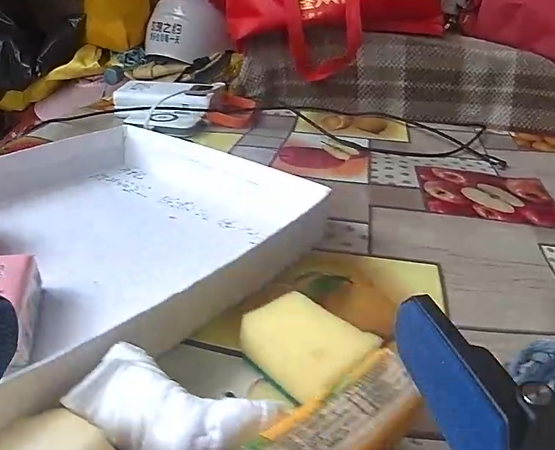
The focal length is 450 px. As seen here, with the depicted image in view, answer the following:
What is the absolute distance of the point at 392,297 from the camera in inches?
11.40

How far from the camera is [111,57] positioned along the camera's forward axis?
0.941 meters

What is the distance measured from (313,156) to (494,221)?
21.9 centimetres

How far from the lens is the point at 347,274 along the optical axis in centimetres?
31.0

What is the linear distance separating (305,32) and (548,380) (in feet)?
2.186

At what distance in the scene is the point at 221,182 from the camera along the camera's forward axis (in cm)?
39.2

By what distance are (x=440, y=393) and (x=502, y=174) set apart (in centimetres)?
47.7

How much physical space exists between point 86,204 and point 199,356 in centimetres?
20.1

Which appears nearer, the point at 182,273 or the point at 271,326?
the point at 271,326

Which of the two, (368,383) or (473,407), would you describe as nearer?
(473,407)

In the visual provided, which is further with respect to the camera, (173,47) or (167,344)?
(173,47)

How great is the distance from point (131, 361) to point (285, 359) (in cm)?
7.0

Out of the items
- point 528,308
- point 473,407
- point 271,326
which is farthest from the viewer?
point 528,308

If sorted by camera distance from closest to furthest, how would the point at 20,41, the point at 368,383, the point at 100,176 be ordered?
the point at 368,383
the point at 100,176
the point at 20,41

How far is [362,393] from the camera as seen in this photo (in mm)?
153

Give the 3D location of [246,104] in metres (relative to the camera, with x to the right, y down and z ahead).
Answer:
(-0.044, -0.175, 0.642)

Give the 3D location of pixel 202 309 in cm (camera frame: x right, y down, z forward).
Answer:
(-3.9, 4.6, 24.0)

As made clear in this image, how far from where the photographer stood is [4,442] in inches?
4.86

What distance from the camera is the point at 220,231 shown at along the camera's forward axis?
1.132ft

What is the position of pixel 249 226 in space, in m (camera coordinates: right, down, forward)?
(-0.022, 0.001, 0.356)

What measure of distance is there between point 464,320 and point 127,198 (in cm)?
28.8

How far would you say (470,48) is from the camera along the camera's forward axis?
67.8 centimetres

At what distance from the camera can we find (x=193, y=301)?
0.749 ft
